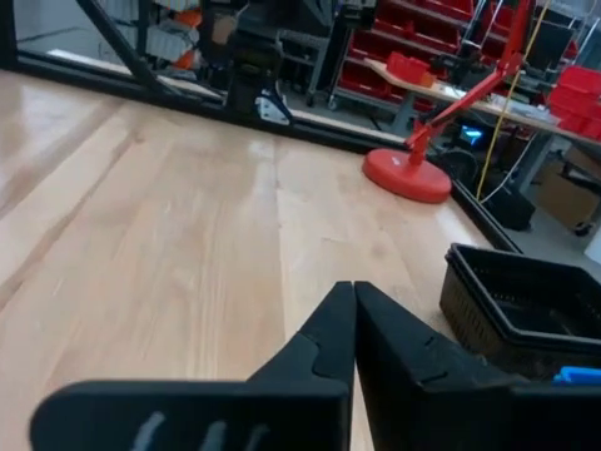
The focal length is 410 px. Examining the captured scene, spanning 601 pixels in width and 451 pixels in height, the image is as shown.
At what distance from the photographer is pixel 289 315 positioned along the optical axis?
12.80 inches

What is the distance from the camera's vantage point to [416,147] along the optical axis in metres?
0.65

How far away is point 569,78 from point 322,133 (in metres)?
2.66

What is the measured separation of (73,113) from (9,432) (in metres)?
0.46

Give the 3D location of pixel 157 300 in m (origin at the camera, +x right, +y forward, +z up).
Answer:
(-0.106, 0.302, -0.055)

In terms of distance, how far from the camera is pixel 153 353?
0.859 ft

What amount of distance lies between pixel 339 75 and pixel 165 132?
410.8cm

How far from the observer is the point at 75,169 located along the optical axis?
429mm

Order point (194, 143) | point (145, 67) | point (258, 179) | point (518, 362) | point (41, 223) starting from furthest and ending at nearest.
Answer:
point (145, 67) > point (194, 143) > point (258, 179) > point (41, 223) > point (518, 362)

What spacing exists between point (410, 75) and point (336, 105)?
7.129ft

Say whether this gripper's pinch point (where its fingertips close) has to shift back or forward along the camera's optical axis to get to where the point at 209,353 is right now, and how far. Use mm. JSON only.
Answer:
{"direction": "forward", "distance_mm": 164}

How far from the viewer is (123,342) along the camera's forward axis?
0.26m

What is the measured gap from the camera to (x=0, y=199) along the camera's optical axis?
1.161 ft

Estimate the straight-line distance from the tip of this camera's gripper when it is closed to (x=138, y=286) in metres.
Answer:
0.24

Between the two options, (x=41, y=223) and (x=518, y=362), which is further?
(x=41, y=223)

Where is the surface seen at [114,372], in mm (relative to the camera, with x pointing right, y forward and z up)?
(-111, 243, -88)

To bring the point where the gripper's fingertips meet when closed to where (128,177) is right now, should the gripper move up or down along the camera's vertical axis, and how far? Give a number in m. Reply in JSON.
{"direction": "up", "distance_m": 0.072}

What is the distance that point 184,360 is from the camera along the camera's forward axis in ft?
0.86

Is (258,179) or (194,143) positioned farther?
(194,143)

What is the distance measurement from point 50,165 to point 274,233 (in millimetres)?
241

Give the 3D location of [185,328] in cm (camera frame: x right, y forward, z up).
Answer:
(-8.0, 28.5, -7.3)

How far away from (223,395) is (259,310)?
0.29 metres

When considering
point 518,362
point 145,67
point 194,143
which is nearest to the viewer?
point 518,362

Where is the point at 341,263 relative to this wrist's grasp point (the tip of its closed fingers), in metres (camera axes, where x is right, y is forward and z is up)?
(0.028, 0.301, -0.019)

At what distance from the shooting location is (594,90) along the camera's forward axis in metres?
2.48

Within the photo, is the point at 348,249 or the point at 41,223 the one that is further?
the point at 348,249

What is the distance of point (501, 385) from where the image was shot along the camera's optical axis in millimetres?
37
